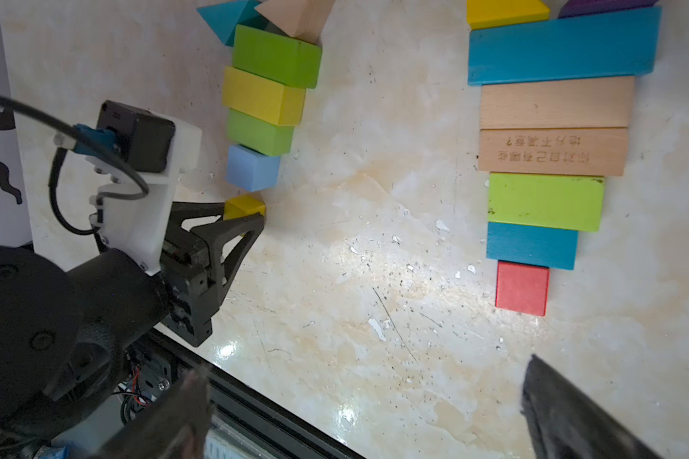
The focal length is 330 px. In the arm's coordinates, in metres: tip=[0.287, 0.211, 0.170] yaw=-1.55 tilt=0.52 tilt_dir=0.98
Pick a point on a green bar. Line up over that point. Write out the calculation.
Green bar: pixel (272, 56)
Where the gripper would land: (463, 240)
Error right in the picture ≈ -0.136 m
Error up in the picture ≈ 0.123 m
Picture right, in the arm's axes = (cos(yaw), sin(yaw)) = (cos(-1.55), sin(-1.55)) = (0.021, -1.000)
Picture up, in the arm's axes = (-sin(yaw), cos(yaw)) = (1.000, 0.021)
Move = error right × picture right + error up × picture up = -0.136 × (0.021, -1.000) + 0.123 × (1.000, 0.021) = (0.120, 0.139) m
New position = tip + move = (0.287, 0.211) + (0.120, 0.139) = (0.407, 0.350) m
Length of the move = √(0.120² + 0.139²) = 0.184 m
Lined up to begin with (within 0.02 m)? 0.184 ≥ 0.02, so no
